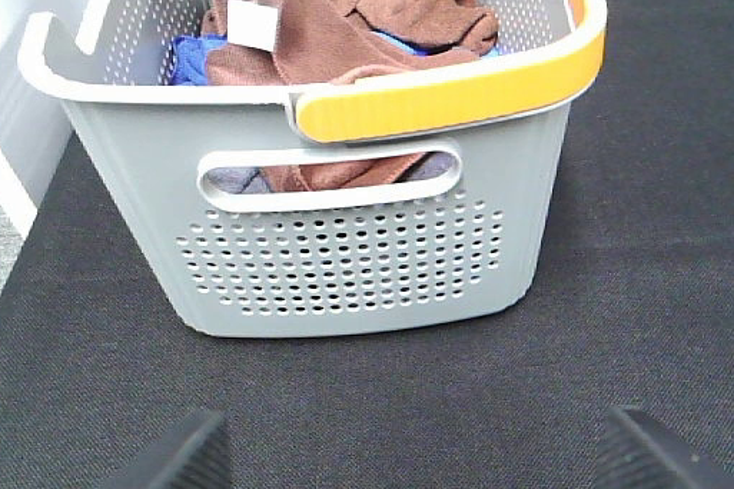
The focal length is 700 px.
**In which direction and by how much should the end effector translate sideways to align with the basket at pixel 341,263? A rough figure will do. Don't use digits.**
three centimetres left

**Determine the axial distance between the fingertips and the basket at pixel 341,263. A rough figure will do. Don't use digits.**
twenty-six centimetres

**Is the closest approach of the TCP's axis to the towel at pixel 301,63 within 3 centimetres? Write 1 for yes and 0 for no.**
0

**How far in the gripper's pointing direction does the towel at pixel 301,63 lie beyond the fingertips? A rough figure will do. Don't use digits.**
thirty-nine centimetres

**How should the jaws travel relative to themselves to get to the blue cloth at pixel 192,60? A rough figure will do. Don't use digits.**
fifteen centimetres left, then four centimetres up, then forty-two centimetres forward

